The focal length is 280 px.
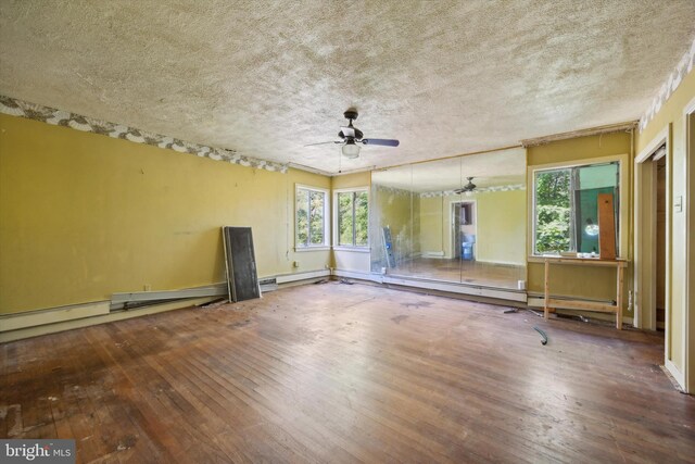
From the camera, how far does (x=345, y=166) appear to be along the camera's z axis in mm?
6930

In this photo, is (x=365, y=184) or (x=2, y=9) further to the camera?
(x=365, y=184)

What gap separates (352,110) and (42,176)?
13.5 ft

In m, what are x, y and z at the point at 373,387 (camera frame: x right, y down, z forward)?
(0.22, 1.33, 2.40)

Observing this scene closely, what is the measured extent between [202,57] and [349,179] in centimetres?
523

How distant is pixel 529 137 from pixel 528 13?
317 cm

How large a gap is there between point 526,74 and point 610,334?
138 inches

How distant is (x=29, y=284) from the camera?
3.55 meters

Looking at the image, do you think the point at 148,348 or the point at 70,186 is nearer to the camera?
the point at 148,348

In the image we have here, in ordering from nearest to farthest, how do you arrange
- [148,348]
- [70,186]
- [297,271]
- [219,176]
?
[148,348]
[70,186]
[219,176]
[297,271]

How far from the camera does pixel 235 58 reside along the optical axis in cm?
258

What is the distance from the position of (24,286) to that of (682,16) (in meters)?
7.01

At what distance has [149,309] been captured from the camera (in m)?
4.59

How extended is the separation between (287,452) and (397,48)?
3.09m

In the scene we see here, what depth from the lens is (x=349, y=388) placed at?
7.82 ft

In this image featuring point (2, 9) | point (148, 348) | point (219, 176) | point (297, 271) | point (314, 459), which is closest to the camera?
point (314, 459)

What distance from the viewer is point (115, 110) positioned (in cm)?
370

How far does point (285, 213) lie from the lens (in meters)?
6.77

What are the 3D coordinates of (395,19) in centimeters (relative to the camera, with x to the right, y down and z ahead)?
(36, -158, 207)

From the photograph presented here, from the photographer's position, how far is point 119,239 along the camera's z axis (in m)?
4.30

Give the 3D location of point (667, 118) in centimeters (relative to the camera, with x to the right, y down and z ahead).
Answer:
(322, -114, 282)

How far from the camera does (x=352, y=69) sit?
2715 mm

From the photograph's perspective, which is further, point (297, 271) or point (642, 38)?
point (297, 271)
